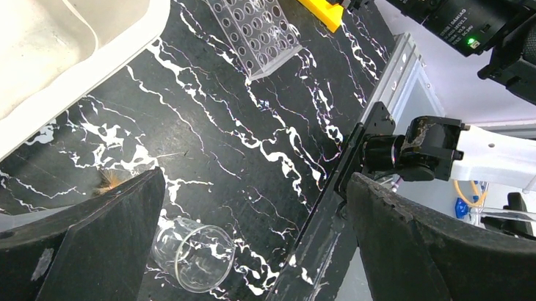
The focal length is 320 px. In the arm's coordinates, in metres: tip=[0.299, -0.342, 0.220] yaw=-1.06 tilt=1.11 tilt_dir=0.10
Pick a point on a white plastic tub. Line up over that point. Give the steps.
White plastic tub: at (56, 18)
Spot straight below the gripper: (125, 170)
Gap right in the image ≈ -0.064 m
Gap up in the image ≈ 0.127 m
Image right, in the arm's axes = (cos(yaw), sin(yaw)) = (cos(-1.06), sin(-1.06)) = (0.489, -0.872)
Image up, in the arm's axes = (-sin(yaw), cos(yaw)) = (0.872, 0.489)
Move = gap right * image right + gap up * image up = -0.064 * (0.489, -0.872) + 0.127 * (0.872, 0.489) = (0.079, 0.118) m
Target = tip + move = (0.299, -0.342) + (0.079, 0.118) = (0.378, -0.224) m
Distance to move = sqrt(0.079^2 + 0.118^2) = 0.142 m
Lined up already (within 0.02 m)? 0.142 >= 0.02, so no
